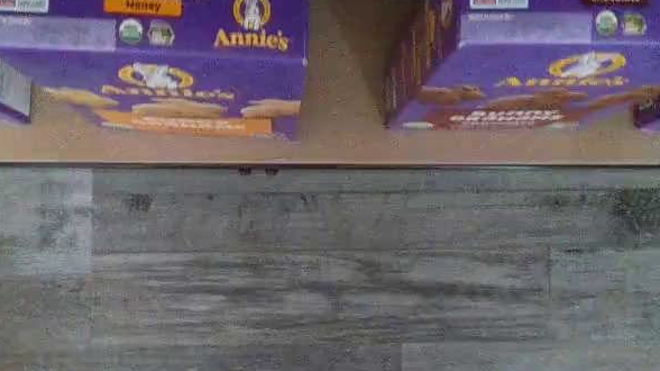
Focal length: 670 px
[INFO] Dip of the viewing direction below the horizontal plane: 83 deg
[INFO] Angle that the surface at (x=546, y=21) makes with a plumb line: 81 deg
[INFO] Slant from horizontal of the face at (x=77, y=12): 6 deg
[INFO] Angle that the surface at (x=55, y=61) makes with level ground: 87 deg
